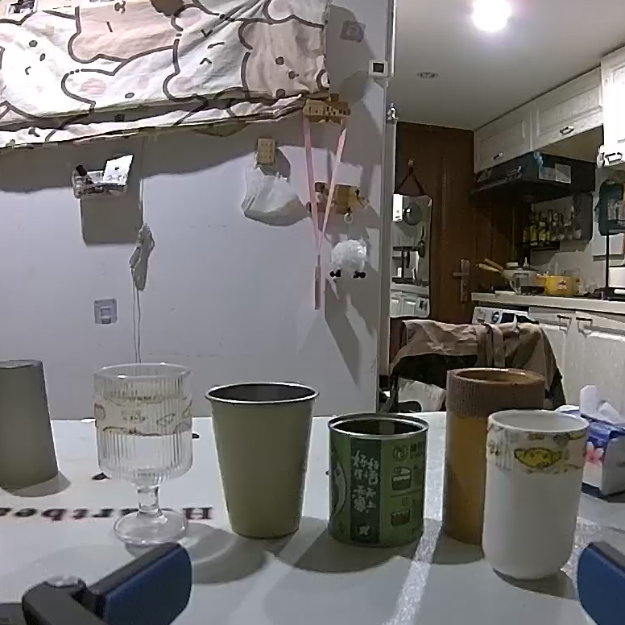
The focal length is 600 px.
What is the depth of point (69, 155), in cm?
115.6
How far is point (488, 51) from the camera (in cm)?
218.1
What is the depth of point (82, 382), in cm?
126.3
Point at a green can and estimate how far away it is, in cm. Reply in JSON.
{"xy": [378, 452], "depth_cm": 39.8}
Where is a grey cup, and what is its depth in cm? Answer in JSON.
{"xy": [20, 437], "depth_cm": 48.2}
